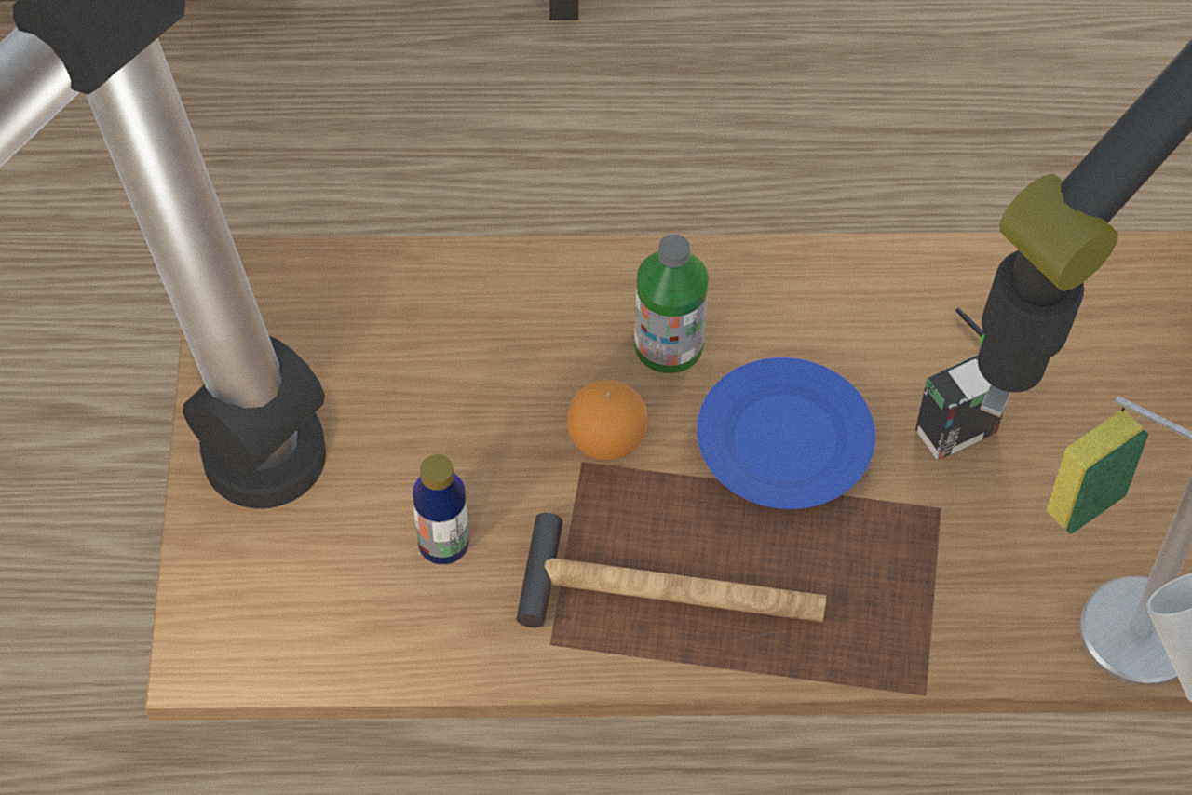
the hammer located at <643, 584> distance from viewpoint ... 2.27 m.
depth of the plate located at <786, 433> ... 2.38 m.
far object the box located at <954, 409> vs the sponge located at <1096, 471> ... The box.
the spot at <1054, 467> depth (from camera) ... 2.37 m.
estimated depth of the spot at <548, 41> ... 3.78 m.
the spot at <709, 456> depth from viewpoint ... 2.36 m.
